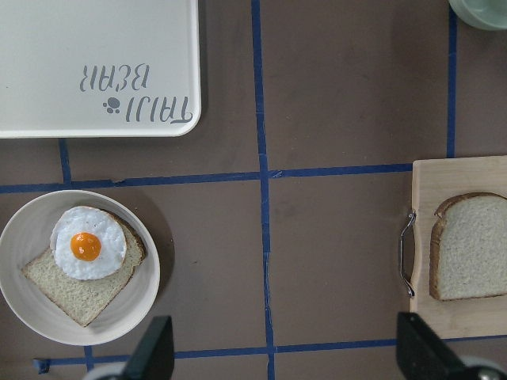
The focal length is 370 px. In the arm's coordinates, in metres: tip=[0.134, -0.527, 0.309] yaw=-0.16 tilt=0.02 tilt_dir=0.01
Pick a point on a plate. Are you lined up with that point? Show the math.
Plate: at (27, 233)
Spot straight below the gripper: (261, 213)
Error right in the image ≈ -0.292 m
Error up in the image ≈ -0.017 m
Image right, in the arm's axes = (cos(yaw), sin(yaw)) = (cos(-0.16), sin(-0.16)) = (0.987, -0.159)
Image up, in the arm's axes = (-sin(yaw), cos(yaw)) = (0.159, 0.987)
Move = error right × image right + error up × image up = -0.292 × (0.987, -0.159) + (-0.017) × (0.159, 0.987) = (-0.291, 0.030) m
Target = tip + move = (0.134, -0.527) + (-0.291, 0.030) = (-0.157, -0.497) m
Distance to move = √((-0.291)² + 0.030²) = 0.293 m
Lined up (within 0.02 m)? 0.293 ≥ 0.02, so no
